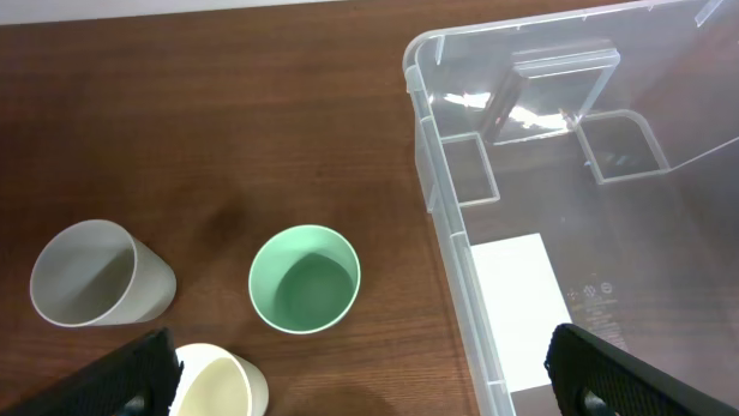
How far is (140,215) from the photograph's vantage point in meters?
0.39

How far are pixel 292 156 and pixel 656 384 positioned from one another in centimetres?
37.4

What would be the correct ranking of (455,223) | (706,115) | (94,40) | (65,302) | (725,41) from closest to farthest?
(455,223), (65,302), (725,41), (706,115), (94,40)

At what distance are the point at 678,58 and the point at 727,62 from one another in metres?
0.04

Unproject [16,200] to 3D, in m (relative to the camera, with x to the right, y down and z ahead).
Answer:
(-0.364, -0.007, 0.395)

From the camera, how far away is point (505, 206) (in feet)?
1.23

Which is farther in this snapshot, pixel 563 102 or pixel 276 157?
pixel 276 157

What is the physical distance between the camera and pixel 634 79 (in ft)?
1.19

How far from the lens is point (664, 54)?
0.34 meters

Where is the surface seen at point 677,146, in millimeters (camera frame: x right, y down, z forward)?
(294, -58, 370)

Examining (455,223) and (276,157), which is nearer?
(455,223)

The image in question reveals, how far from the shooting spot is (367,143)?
0.41 m

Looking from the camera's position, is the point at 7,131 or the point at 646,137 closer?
the point at 646,137

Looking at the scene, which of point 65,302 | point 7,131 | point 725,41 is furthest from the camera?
point 7,131

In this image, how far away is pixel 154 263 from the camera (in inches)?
12.19

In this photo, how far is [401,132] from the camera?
41.3cm

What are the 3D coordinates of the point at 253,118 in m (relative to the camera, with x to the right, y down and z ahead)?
(-0.127, -0.098, 0.425)

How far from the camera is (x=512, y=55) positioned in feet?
0.99

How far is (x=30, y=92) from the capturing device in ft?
1.47

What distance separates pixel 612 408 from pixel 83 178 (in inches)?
19.03

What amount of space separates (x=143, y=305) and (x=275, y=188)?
0.511 ft

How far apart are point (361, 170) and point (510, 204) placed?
14.9 centimetres

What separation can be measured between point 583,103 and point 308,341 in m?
0.34
